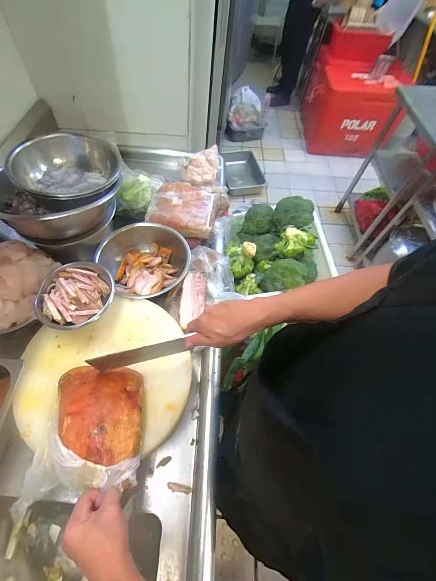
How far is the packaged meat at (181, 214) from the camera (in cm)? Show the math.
Edges: (147, 210), (227, 210)
True size ≈ 24.9 cm
Size in the image = 227 − 147 = 80 px
Focal length ≈ 260 px
Distance from the camera = focal length × true size / size in the image = 260 × 24.9 / 80 = 80.9 cm
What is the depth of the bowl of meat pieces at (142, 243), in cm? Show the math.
Edges: (94, 260), (190, 260)
True size ≈ 27.3 cm
Size in the image = 190 − 94 = 96 px
Distance from the camera = focal length × true size / size in the image = 260 × 27.3 / 96 = 73.9 cm
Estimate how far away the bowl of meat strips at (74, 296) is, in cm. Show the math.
Edges: (35, 297), (113, 297)
True size ≈ 17.8 cm
Size in the image = 113 − 35 = 78 px
Distance from the camera = focal length × true size / size in the image = 260 × 17.8 / 78 = 59.3 cm
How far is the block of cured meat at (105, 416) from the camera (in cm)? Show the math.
Edges: (100, 371), (100, 465)
True size ≈ 17.3 cm
Size in the image = 465 − 371 = 94 px
Distance from the camera = focal length × true size / size in the image = 260 × 17.3 / 94 = 47.9 cm
